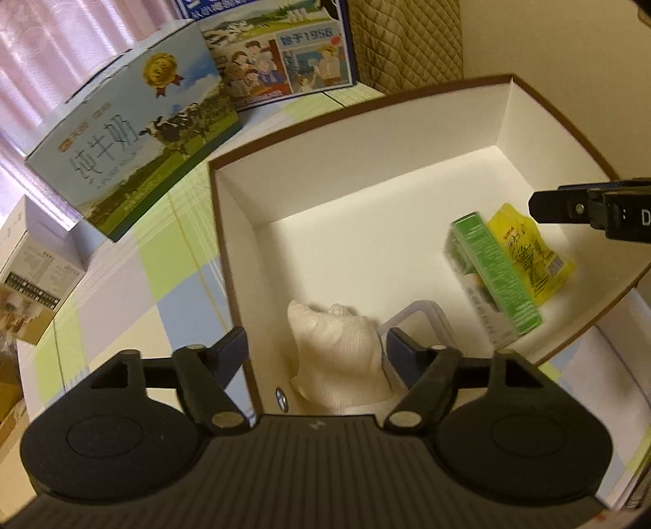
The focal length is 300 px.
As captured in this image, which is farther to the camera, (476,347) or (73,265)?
(73,265)

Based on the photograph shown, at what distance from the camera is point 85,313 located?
1.121 feet

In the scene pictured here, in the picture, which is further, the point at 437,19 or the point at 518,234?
the point at 437,19

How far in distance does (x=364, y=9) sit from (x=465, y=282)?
1.742 feet

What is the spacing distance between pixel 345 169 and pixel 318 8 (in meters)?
0.259

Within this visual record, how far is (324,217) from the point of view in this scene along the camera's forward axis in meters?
0.335

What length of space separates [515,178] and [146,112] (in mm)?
472

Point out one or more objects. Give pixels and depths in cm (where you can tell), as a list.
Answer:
- clear plastic container [423, 321]
- tablecloth [134, 301]: 33.4 cm
- green carton [492, 280]: 21.2 cm
- white mesh bag [337, 358]
- yellow pouch [529, 252]: 25.0 cm

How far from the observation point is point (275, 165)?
27.3 cm

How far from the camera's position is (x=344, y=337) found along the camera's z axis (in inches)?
8.62

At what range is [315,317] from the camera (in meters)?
0.231

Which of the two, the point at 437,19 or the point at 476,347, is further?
the point at 437,19

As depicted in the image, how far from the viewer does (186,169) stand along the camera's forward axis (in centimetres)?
41.4

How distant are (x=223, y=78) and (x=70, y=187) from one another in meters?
0.283

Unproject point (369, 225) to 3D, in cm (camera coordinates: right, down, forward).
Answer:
(5.5, -3.7, 32.0)

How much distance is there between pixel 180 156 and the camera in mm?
390

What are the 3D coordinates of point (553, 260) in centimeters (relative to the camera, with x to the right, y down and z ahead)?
(23.9, 0.1, 24.1)

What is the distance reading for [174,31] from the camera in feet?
0.861
